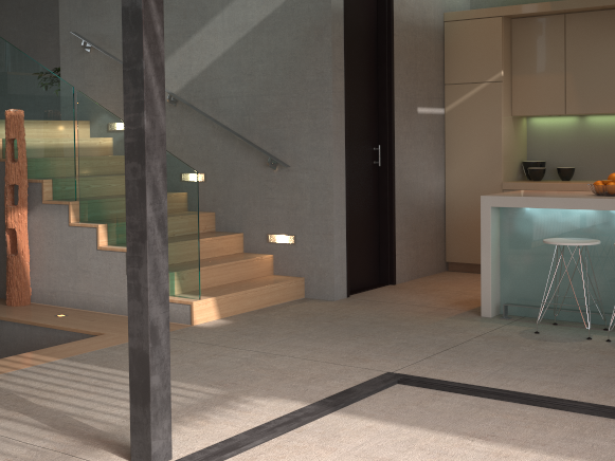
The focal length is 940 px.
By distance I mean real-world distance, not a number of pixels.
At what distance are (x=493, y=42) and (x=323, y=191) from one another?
8.26ft

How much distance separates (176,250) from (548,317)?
9.08 ft

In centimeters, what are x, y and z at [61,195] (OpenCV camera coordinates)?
(-202, -29, 760)

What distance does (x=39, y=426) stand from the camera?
439cm

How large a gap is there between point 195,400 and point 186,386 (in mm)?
279

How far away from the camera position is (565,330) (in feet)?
21.5

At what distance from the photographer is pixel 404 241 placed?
8726mm

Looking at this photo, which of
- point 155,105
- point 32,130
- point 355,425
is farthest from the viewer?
point 32,130

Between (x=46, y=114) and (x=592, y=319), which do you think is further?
(x=46, y=114)

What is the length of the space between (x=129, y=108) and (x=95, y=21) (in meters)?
5.72

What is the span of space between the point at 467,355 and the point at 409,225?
3.09 metres

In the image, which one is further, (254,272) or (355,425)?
(254,272)

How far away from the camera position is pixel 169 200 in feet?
22.7

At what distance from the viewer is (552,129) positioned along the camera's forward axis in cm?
934

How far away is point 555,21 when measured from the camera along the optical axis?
8.82 metres

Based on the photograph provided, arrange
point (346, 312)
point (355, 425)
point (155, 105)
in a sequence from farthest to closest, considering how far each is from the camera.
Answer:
point (346, 312)
point (355, 425)
point (155, 105)

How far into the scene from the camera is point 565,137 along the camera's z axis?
9274 mm

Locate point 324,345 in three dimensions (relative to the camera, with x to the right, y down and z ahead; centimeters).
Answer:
(11, 74, 611)

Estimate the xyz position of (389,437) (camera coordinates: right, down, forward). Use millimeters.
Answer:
(365, 931, 4303)

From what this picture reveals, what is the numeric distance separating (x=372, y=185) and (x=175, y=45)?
2.22 metres

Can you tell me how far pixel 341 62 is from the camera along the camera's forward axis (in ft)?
25.3

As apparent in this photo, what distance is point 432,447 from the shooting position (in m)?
4.16

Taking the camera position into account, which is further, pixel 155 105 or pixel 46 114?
pixel 46 114
